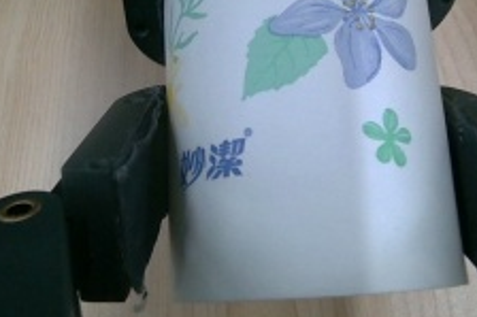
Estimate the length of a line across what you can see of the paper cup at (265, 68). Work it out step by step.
Physical size ≈ 4.4 cm
Opposite edges: (167, 72), (433, 62)
Size in pixels = √((433 − 167)² + (72 − 62)²) = 266 px
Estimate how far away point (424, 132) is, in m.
0.07
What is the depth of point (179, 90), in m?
0.08
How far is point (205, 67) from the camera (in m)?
0.07
